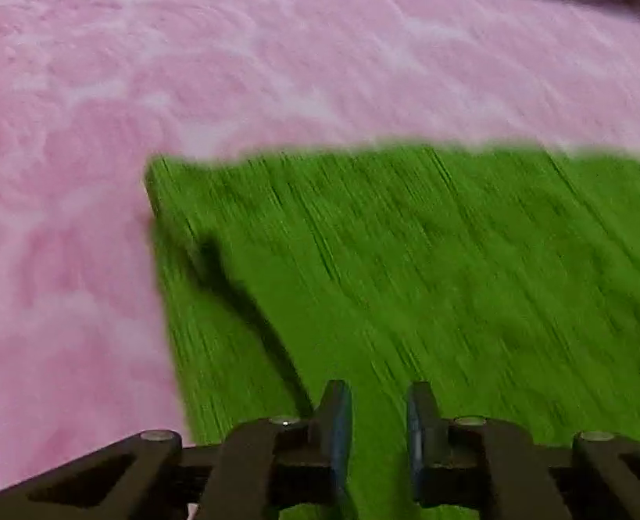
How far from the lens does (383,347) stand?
0.203 m

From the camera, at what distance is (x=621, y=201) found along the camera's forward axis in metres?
0.289

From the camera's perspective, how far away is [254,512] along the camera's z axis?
0.072 m

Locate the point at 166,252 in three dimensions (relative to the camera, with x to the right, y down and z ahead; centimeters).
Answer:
(-7.0, -0.4, 25.9)

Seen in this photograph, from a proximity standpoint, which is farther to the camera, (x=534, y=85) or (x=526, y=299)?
(x=534, y=85)

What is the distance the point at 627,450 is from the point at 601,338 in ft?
0.503

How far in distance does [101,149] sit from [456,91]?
29.4cm

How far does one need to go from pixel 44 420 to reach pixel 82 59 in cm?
36.2

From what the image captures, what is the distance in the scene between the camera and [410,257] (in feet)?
0.808

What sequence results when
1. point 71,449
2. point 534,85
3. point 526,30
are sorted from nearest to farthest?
point 71,449
point 534,85
point 526,30

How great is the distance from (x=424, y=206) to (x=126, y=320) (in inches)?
5.69

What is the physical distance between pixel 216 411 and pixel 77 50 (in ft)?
1.334

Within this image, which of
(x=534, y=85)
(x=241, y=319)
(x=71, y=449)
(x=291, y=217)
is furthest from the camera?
(x=534, y=85)

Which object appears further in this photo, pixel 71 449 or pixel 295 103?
pixel 295 103

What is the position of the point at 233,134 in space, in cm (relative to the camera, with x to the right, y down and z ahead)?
(-5.8, -8.2, 37.7)

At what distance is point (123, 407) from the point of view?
20.1cm

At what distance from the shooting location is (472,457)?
0.096 meters

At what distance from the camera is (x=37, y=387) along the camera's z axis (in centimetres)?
20.1

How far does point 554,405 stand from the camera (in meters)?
0.190

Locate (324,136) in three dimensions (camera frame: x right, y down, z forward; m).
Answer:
(0.002, -0.084, 0.390)

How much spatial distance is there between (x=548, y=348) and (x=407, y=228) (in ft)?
0.275

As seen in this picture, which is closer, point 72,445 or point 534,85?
point 72,445

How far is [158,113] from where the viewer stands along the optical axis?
390 mm
